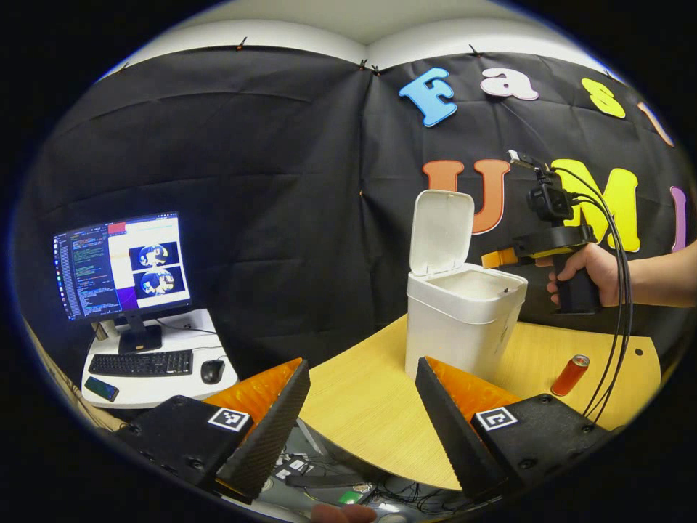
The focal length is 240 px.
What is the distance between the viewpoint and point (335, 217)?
2.968ft

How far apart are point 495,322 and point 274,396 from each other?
34.1 centimetres

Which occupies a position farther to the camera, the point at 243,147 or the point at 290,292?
the point at 290,292

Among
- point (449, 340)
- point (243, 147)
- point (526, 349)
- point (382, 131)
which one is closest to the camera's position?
point (449, 340)

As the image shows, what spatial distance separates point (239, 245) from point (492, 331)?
80.7cm

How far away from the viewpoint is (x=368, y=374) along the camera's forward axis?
1.589 feet

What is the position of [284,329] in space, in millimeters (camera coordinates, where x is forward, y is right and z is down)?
(922, -274, 324)

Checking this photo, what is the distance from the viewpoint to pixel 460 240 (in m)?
0.479

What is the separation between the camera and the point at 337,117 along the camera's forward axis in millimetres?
794

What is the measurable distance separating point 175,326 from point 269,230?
21.08 inches

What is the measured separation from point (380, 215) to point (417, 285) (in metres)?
0.557

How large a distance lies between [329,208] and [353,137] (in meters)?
0.370

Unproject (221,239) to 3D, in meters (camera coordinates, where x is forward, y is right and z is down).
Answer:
(0.734, -0.454, -0.091)

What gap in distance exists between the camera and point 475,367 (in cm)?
32.3

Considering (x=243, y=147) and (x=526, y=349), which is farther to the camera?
(x=243, y=147)

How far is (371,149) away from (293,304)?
79.4 centimetres

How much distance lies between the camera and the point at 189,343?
53.2 centimetres

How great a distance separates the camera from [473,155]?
0.634m

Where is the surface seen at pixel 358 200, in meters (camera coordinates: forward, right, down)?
(0.931, 0.038, -0.285)

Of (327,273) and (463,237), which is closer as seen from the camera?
(463,237)

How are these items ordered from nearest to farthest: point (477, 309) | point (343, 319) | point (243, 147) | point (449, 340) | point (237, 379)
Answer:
point (477, 309), point (449, 340), point (237, 379), point (243, 147), point (343, 319)

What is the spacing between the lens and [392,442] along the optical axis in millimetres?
278

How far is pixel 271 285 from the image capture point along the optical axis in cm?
86.3
